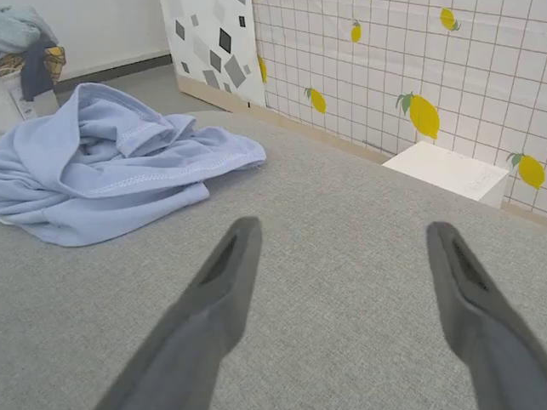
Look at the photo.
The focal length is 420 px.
In this photo, does the point at (308, 355) lie less than 11 cm from the point the shot was taken from?
No

Please report the distance between the lens and the point at (412, 98).
93.2 cm

How far away does the point at (277, 16) sit from the point where this was shot?
114.5 cm

What's the distance from my viewpoint to the point at (83, 174)?
37.4 cm

What's the as-the-crow-flies distance from the point at (67, 323) to the point at (308, 355)?
16.4 cm

